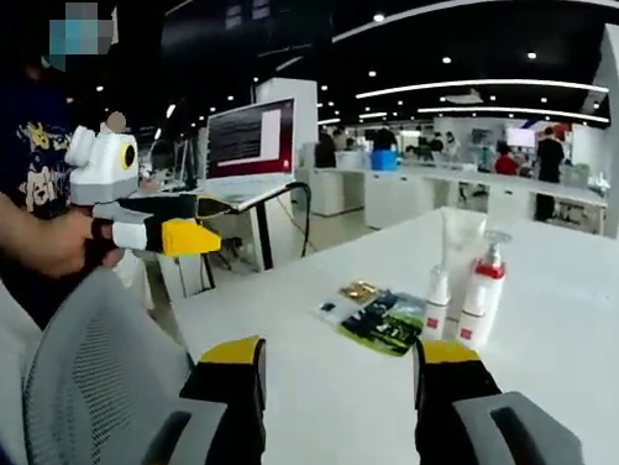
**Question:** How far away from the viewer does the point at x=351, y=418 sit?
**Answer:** About 8.8 in

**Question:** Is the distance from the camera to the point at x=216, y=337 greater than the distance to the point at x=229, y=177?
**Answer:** No

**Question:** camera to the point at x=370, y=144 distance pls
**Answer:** About 183.4 in

